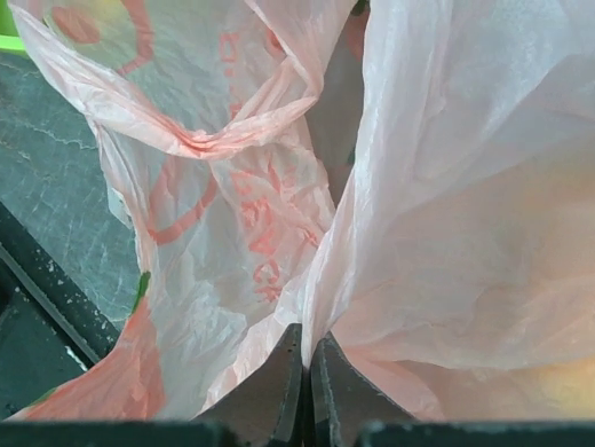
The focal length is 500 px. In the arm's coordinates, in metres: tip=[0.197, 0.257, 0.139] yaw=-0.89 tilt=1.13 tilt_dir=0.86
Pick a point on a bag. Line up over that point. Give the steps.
Bag: pixel (505, 274)
Spot straight below the gripper: (394, 356)
Offset right in the image ≈ 0.058 m
Offset up in the image ≈ 0.032 m
Image right, in the arm's axes = (cos(yaw), sin(yaw)) = (cos(-0.89), sin(-0.89)) = (0.629, -0.777)
Image up, in the arm's axes = (-sin(yaw), cos(yaw)) = (0.777, 0.629)
Move = offset right × image right + offset up × image up = 0.058 × (0.629, -0.777) + 0.032 × (0.777, 0.629) = (0.061, -0.025) m
Target = tip + move = (0.197, 0.257) + (0.061, -0.025) = (0.258, 0.232) m
Length of the move = √(0.061² + (-0.025)²) = 0.066 m
Lined up before the move (within 0.02 m)? 0.066 ≥ 0.02, so no
